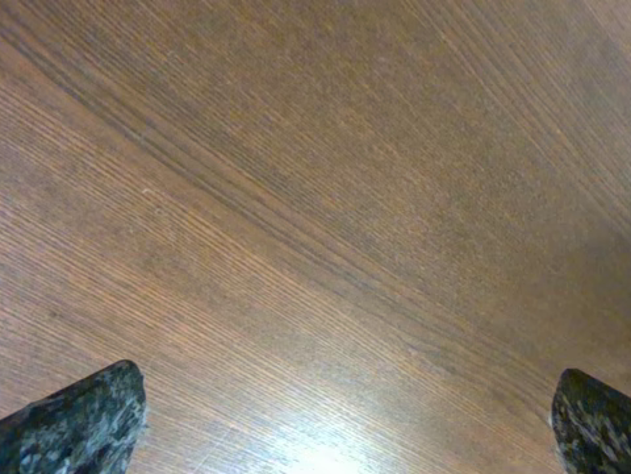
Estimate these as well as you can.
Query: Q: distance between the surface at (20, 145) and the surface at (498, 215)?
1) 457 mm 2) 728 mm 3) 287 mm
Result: 3
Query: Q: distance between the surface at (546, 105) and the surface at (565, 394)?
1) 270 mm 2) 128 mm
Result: 1
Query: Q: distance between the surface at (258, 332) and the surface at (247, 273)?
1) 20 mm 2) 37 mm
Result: 2
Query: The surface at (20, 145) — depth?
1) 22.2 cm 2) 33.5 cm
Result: 1
